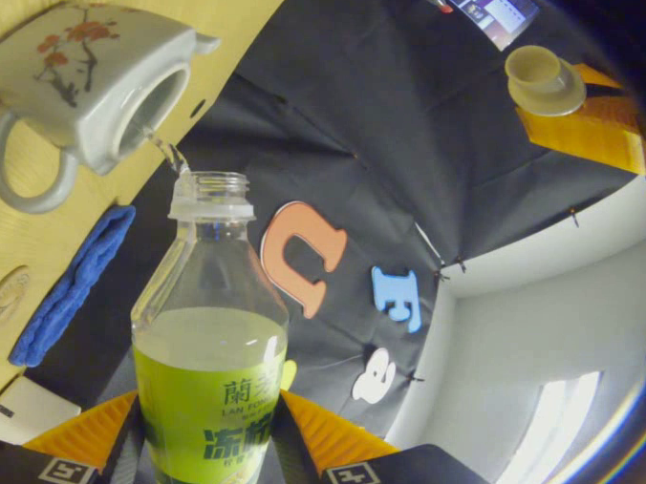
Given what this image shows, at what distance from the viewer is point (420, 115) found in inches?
38.56

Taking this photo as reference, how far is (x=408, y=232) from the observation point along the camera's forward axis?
1.459m

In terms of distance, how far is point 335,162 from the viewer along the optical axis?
1.155 meters

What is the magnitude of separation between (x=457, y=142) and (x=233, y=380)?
121.7 centimetres

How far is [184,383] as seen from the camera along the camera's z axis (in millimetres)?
88

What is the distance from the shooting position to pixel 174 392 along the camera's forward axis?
0.291 feet

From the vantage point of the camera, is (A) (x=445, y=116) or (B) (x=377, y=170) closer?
(A) (x=445, y=116)

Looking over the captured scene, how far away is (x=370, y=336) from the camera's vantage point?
112.8 centimetres

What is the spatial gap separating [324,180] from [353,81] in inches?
16.50

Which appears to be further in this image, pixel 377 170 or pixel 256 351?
pixel 377 170

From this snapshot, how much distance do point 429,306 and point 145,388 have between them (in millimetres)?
1611

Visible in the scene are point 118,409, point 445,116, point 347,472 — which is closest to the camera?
point 347,472

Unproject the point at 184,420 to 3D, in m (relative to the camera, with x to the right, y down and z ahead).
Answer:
(-0.046, 0.078, 0.089)

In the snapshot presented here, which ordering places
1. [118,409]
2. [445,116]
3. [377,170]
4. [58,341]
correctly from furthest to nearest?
1. [377,170]
2. [445,116]
3. [58,341]
4. [118,409]

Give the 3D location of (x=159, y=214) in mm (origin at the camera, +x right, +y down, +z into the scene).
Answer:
(-390, -82, 662)

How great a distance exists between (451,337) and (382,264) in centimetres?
202.9

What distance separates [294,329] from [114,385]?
0.532 meters

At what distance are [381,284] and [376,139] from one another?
2.080 feet

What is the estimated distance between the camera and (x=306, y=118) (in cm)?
104.8

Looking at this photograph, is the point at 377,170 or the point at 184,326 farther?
the point at 377,170

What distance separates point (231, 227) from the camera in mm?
114

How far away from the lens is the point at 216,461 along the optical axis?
9.3 cm

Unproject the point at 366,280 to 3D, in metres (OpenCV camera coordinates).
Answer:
(0.172, 0.160, 1.165)
